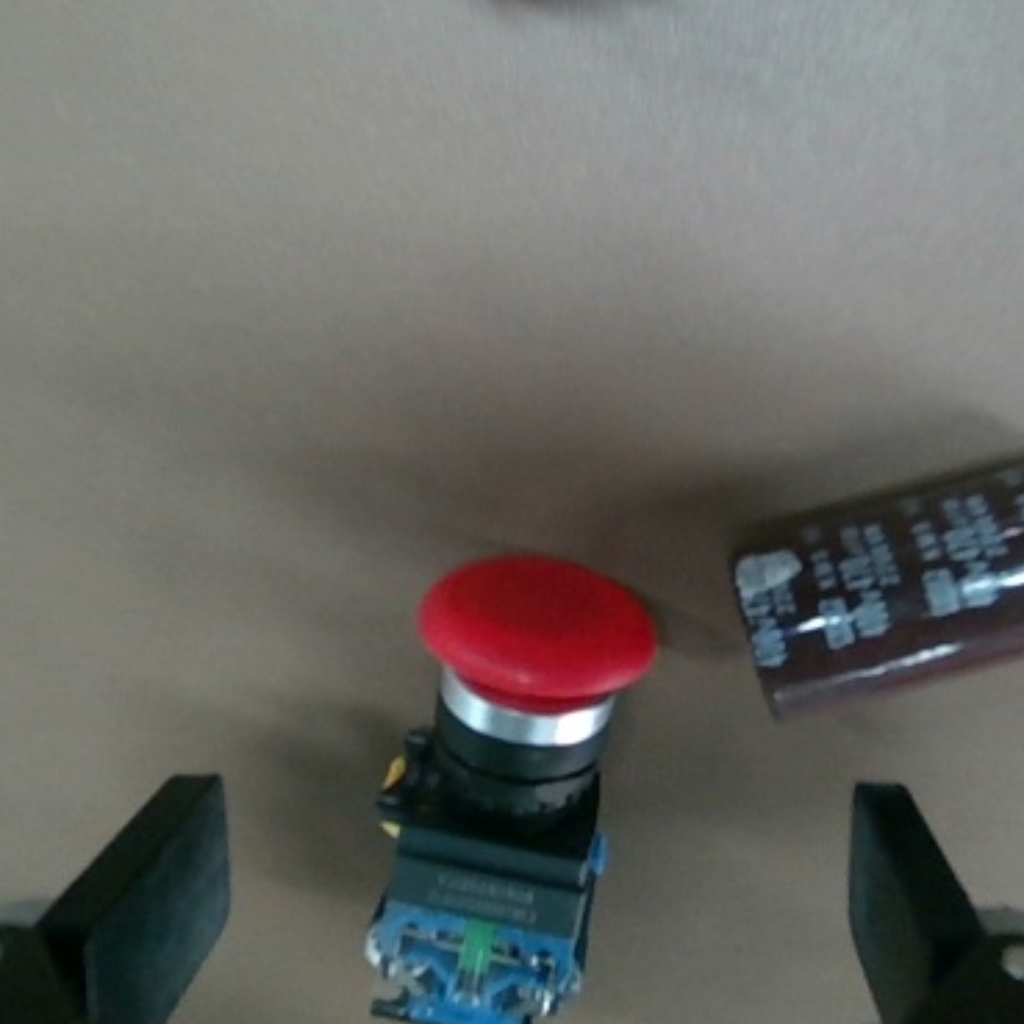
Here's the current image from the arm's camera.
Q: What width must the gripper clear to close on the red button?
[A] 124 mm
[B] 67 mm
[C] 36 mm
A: C
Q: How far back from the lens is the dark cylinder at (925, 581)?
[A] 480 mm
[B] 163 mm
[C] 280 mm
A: B
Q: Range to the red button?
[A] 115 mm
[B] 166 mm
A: B
